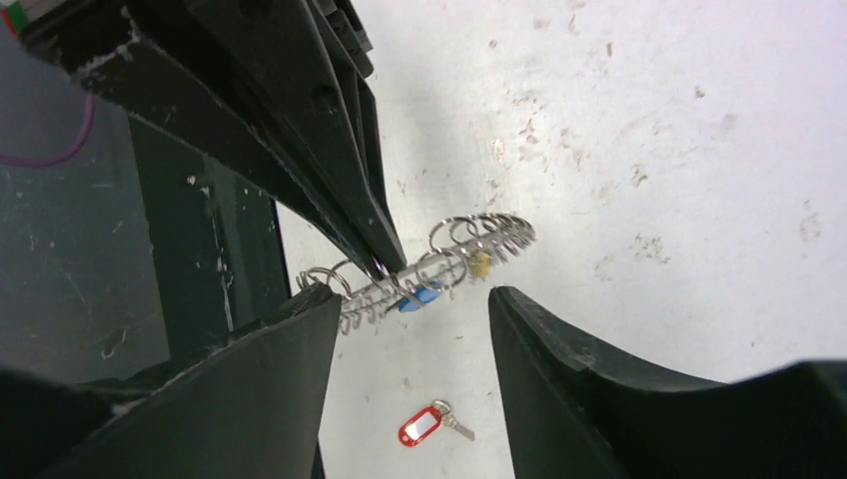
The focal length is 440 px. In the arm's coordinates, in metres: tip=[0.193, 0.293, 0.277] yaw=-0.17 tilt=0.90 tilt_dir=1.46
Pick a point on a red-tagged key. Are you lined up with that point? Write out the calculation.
Red-tagged key: pixel (424, 423)
Going straight down, the gripper lands at: (440, 264)
Offset right in the picture ≈ -0.015 m
Offset up in the picture ≈ -0.155 m
Picture right, in the arm's axes = (cos(yaw), sin(yaw)) = (cos(-0.17), sin(-0.17)) = (0.986, -0.169)
Picture up, in the arm's axes = (-sin(yaw), cos(yaw)) = (0.169, 0.986)
Move = offset right · picture right + offset up · picture up = -0.015 · (0.986, -0.169) + (-0.155) · (0.169, 0.986) = (-0.041, -0.150) m
Goal = tip + move = (0.193, 0.293) + (-0.041, -0.150) = (0.152, 0.143) m
Distance to move = √((-0.041)² + (-0.150)²) = 0.156 m
Lined up (within 0.02 m)? 0.156 ≥ 0.02, so no
